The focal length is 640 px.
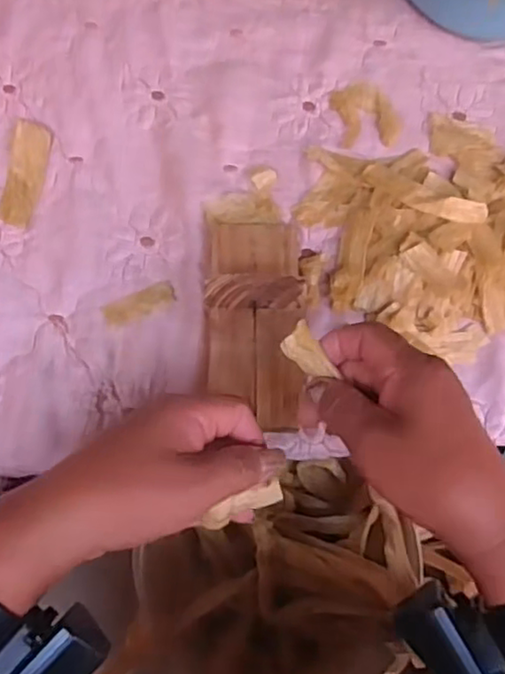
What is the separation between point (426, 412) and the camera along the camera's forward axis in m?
0.32

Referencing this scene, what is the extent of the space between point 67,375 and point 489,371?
0.32 m

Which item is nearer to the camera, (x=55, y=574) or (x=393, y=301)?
(x=55, y=574)

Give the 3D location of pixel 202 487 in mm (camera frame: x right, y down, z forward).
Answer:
(-26, 77, 330)

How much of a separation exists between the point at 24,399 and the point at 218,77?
326 mm

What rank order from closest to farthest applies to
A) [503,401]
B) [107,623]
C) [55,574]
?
[55,574]
[503,401]
[107,623]

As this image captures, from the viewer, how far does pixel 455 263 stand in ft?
1.62

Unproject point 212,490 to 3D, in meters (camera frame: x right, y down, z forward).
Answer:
(-0.021, 0.079, 0.331)

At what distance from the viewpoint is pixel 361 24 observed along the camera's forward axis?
0.59m

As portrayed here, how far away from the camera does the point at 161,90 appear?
562 millimetres

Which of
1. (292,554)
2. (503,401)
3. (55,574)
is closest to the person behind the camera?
(55,574)

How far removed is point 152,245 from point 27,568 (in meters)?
0.29

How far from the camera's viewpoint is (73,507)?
1.019ft

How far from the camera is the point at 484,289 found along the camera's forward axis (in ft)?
1.66

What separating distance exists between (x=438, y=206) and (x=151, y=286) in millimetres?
234

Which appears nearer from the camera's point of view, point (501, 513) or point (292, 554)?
point (501, 513)

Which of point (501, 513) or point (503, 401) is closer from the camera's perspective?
point (501, 513)

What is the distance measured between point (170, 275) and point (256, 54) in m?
0.23

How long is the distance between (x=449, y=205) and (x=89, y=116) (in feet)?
1.03

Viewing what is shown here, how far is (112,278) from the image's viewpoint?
510mm

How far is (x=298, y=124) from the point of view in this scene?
1.832 feet

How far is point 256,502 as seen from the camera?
38.2cm

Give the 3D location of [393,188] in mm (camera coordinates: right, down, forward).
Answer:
(113, -119, 514)
